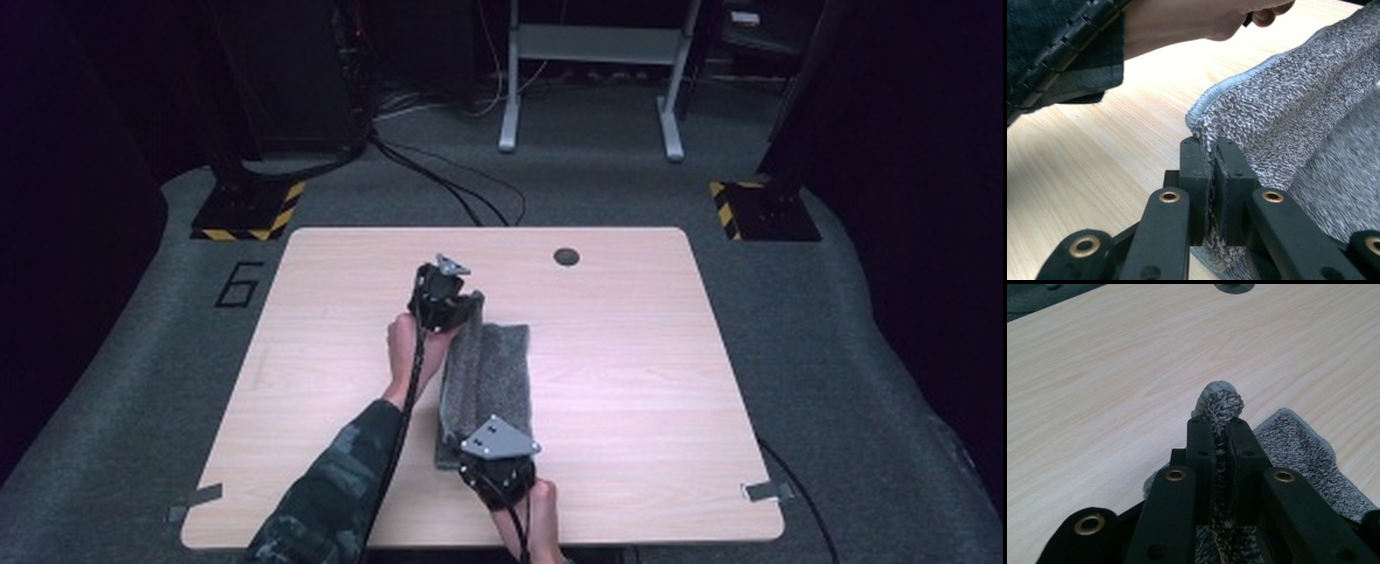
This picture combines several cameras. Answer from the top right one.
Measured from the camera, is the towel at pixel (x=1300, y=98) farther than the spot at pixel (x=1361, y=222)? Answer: No.
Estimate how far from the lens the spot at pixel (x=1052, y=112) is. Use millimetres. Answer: 240 mm.
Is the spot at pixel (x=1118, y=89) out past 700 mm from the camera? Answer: No.
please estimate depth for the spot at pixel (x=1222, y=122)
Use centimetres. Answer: 11.1 cm.
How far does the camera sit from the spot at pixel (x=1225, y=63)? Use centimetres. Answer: 30.5 cm.
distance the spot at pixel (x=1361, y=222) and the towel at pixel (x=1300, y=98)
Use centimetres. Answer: 10.0 cm.
